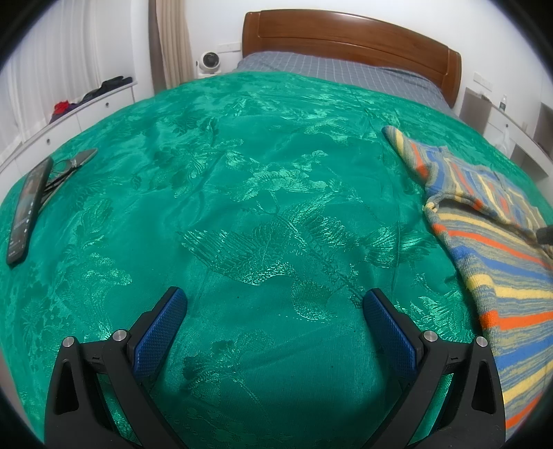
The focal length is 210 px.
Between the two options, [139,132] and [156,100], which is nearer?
[139,132]

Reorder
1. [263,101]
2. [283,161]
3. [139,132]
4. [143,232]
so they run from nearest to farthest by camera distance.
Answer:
[143,232] → [283,161] → [139,132] → [263,101]

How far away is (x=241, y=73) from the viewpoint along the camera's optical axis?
2.705 ft

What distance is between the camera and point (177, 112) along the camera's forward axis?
0.940ft

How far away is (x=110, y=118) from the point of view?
1.086 ft

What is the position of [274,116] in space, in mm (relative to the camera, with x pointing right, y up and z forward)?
(-1, 153, 259)

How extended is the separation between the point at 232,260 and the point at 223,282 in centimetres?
1.3

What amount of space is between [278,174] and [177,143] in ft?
0.418

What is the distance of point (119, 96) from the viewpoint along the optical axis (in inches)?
45.78

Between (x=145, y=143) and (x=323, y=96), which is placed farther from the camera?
(x=323, y=96)

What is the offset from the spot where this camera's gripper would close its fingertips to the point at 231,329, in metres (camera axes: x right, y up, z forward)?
(-0.019, -0.008, -0.047)

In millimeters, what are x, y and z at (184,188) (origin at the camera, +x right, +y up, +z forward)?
(-68, 32, 148)

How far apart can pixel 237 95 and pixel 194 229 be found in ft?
1.142

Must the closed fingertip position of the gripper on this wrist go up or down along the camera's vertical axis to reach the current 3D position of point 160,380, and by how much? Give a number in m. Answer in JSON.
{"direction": "down", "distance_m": 0.026}

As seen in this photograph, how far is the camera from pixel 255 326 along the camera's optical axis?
85mm

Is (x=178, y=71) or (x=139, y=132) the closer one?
(x=139, y=132)

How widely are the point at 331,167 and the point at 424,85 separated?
1.580 m

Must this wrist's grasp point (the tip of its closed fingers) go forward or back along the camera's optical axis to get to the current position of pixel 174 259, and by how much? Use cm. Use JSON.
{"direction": "back", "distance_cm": 2.4}

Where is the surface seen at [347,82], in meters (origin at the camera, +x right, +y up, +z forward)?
(0.391, 0.805, 0.907)

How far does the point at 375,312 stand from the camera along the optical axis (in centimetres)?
7.9

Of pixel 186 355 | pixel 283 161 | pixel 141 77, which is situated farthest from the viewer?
pixel 141 77

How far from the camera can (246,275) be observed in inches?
3.99

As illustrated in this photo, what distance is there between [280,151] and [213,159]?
6.1 cm

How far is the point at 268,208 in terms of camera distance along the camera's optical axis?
5.22 inches

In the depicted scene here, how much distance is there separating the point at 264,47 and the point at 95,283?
189.4 cm

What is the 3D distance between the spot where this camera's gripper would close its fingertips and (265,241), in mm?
33

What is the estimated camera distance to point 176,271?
0.102 m
